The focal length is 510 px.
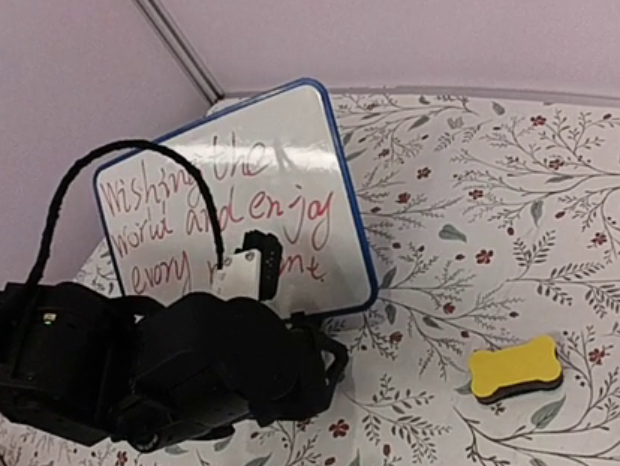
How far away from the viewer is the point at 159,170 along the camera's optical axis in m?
0.512

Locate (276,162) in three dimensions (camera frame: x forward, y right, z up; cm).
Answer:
(45.7, -3.0, 6.3)

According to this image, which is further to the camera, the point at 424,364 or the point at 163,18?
the point at 163,18

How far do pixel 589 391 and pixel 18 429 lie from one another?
696 mm

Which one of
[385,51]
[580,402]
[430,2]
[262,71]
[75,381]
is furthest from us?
[262,71]

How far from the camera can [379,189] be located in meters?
0.569

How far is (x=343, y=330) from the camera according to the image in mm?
467

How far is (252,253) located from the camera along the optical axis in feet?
1.180

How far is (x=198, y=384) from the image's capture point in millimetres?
245

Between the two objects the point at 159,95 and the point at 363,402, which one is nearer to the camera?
the point at 363,402

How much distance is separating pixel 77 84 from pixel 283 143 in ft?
1.739

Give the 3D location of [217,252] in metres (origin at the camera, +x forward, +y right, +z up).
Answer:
(0.472, -0.086, -0.018)

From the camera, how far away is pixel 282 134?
1.477ft

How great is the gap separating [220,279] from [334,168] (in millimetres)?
145

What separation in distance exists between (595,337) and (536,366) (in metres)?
0.059

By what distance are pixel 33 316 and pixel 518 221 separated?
1.336 ft

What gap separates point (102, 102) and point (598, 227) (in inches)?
30.74

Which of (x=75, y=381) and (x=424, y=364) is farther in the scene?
(x=424, y=364)

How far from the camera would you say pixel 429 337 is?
42.0cm

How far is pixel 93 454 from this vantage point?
50.8 cm

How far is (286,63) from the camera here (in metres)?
0.803

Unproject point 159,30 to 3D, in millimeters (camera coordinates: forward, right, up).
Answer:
(874, -279, 377)

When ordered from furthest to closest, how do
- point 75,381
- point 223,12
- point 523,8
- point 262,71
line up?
1. point 262,71
2. point 223,12
3. point 523,8
4. point 75,381
